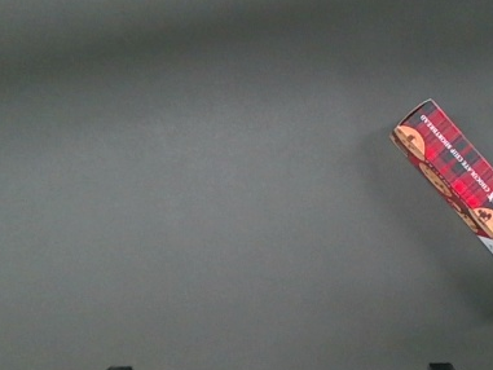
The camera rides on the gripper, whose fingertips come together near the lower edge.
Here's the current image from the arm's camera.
1. Please tell me how far I should go up or down in the tool frame to center on the red cookie box at pixel <492, 206>. Report lengths in centimetres. Format: JSON Use signs: + is down.
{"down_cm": -0.4}
2. how far do I still have to push forward to be even with the red cookie box at pixel <492, 206>
Report lengths in centimetres. Format: JSON
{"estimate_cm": 29.2}
3. Estimate the left/right move needed to align the gripper with the red cookie box at pixel <492, 206>. Report lengths in centimetres. Format: JSON Positive means left.
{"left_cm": -17.5}
